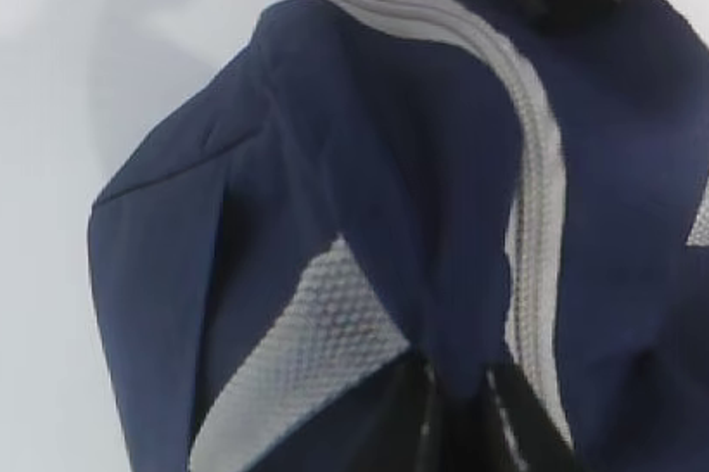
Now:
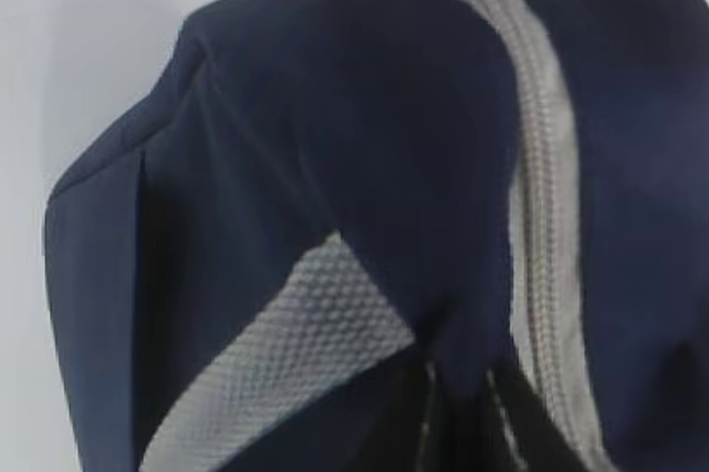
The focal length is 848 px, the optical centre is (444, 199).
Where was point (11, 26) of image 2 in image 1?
[96, 69]
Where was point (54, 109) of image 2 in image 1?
[132, 138]
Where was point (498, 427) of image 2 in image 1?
on the gripper
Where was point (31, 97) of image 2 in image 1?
[113, 128]
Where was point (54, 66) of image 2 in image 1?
[132, 101]
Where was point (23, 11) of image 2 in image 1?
[106, 56]
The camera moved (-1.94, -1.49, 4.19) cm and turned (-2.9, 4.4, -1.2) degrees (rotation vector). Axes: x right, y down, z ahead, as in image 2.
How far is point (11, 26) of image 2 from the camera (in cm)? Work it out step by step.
Same point in image 1: (96, 69)
Lens distortion: small
Corrected for the turn = (96, 69) rotated by (2.9, -4.4, 1.2) degrees = (17, 11)
Parallax in y = 11 - 26 = -15 px
Pixels from centre = 11 - 199 = -188 px
Depth = (focal length * move down - pixels from centre * move ahead) / parallax = (848 * (-1.49) - (-188) * 4.19) / (-15) = (-1263.52 - (-787.72)) / (-15) = -475.8 / (-15) = 31.7 cm
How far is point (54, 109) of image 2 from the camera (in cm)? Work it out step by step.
Same point in image 1: (132, 138)
Lens distortion: small
Corrected for the turn = (132, 138) rotated by (2.9, -4.4, 1.2) degrees = (56, 84)
Parallax in y = 84 - 109 = -25 px
Pixels from centre = 84 - 199 = -115 px
Depth = (focal length * move down - pixels from centre * move ahead) / parallax = (848 * (-1.49) - (-115) * 4.19) / (-25) = (-1263.52 - (-481.85)) / (-25) = -781.67 / (-25) = 31.3 cm
